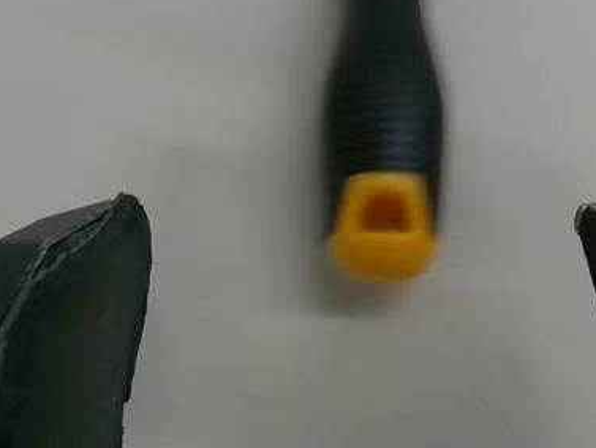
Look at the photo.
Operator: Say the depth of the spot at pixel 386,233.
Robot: ~0.112 m
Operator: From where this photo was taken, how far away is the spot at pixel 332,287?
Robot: ~0.118 m
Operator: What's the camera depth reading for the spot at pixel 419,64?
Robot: ~0.122 m
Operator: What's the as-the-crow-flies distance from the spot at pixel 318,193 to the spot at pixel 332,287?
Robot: ~0.019 m
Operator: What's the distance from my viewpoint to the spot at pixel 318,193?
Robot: ~0.124 m
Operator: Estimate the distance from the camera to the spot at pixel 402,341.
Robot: ~0.111 m
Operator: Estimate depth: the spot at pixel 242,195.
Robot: ~0.127 m
